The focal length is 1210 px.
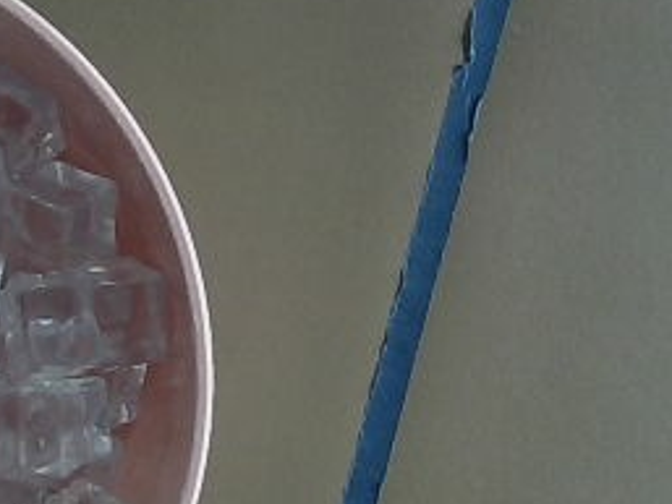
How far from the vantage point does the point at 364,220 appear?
1.157 ft

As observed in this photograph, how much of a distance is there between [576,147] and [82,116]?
0.475 feet

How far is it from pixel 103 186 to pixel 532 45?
0.433 ft

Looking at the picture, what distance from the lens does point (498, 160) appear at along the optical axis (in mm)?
354

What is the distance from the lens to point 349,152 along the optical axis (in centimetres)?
35.3

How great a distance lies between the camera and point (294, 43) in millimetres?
353

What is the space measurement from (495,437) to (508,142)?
86 millimetres

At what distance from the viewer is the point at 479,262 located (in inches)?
13.91

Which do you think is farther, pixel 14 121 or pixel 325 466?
pixel 325 466

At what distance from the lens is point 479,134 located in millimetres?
354

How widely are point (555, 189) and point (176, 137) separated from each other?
0.111m

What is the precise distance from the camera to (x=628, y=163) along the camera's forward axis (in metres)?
0.355

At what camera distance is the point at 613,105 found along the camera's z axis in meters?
0.355

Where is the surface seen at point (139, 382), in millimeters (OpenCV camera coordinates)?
(-51, 34, 308)

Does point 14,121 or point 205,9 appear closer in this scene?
point 14,121

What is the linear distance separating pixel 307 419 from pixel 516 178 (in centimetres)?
9.2

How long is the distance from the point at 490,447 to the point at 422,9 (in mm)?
129

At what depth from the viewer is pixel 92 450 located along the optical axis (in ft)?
0.997

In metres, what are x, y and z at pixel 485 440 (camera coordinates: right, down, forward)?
(0.043, 0.055, 0.352)

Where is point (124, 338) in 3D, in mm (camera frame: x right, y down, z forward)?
(-54, 22, 304)
